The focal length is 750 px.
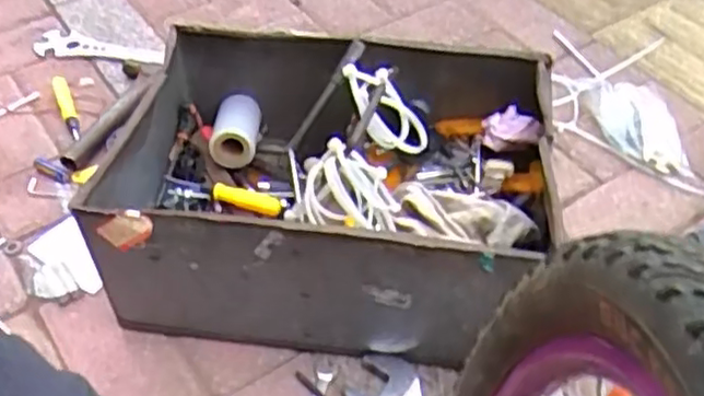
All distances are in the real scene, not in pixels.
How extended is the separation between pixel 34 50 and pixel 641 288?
97.4cm

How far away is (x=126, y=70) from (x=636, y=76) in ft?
2.211

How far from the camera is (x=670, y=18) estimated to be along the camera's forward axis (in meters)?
1.025

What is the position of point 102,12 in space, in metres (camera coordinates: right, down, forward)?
(-0.371, -0.275, 1.108)

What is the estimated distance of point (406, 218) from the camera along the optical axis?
2.309ft

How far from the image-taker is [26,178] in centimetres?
86.9

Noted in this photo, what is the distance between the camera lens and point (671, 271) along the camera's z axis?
25.9cm

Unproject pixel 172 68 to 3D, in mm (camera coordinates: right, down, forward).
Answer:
(-194, -140, 805)

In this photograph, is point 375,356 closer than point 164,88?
Yes

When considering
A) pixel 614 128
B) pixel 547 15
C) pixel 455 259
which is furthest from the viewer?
pixel 547 15

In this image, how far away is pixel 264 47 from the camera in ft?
2.605

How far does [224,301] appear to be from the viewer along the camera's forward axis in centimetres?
67.5

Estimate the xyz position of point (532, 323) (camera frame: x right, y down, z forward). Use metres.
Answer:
(0.094, 0.065, 0.388)

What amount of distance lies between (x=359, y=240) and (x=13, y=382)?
0.328 meters

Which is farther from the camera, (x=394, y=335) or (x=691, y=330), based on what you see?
(x=394, y=335)

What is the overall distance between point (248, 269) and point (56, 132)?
43.5 cm

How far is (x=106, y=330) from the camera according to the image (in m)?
0.736

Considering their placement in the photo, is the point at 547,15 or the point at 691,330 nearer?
the point at 691,330

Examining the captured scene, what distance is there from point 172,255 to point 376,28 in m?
0.575

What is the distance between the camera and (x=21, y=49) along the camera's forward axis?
103.3cm

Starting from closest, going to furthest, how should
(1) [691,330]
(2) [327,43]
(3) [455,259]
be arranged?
(1) [691,330]
(3) [455,259]
(2) [327,43]

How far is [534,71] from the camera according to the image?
75.6cm

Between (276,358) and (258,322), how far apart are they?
0.049 m
